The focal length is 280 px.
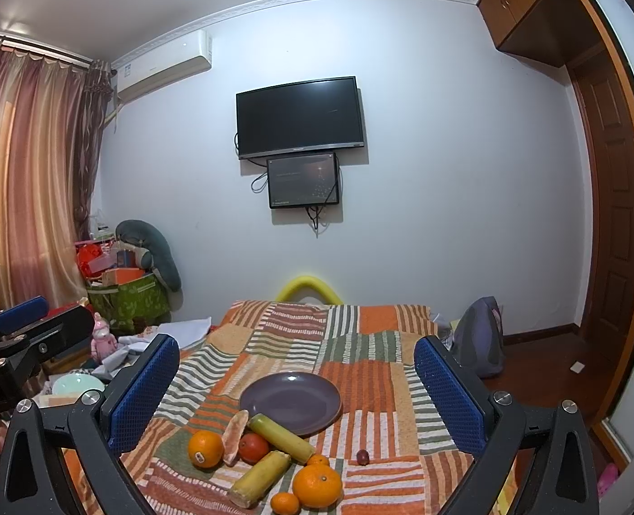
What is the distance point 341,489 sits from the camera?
10.66 inches

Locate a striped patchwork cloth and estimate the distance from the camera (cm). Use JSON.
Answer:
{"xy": [363, 368], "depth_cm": 60.0}

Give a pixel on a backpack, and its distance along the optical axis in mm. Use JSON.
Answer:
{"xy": [480, 336], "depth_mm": 1303}

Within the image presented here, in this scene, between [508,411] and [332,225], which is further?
[332,225]

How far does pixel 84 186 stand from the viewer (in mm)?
1545

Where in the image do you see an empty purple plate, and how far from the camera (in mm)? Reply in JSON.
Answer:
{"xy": [290, 401], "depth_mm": 492}

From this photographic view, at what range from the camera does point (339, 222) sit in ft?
5.166

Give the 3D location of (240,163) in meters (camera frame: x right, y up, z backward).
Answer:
(-0.458, 0.576, -1.593)

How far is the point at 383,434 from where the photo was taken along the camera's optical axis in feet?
1.294

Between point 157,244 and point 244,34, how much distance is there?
1.579 meters

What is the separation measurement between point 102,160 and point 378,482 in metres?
2.629

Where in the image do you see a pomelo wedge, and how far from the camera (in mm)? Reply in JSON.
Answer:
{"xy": [233, 436], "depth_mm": 369}

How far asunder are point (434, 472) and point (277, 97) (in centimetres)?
172.6

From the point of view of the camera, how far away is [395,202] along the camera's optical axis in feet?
4.959

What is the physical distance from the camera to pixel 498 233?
1.446 metres

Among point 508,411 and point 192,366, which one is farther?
point 192,366

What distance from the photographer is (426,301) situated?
1.581 m

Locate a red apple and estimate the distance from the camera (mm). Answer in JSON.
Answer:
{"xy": [253, 447], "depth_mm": 337}

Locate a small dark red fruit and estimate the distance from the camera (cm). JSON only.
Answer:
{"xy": [363, 457], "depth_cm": 34.4}

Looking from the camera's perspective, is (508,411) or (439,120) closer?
(508,411)

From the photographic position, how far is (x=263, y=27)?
4.606 ft

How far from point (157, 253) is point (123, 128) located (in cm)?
113.0

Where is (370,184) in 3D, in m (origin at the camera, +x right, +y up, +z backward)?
(0.302, 0.409, -1.515)
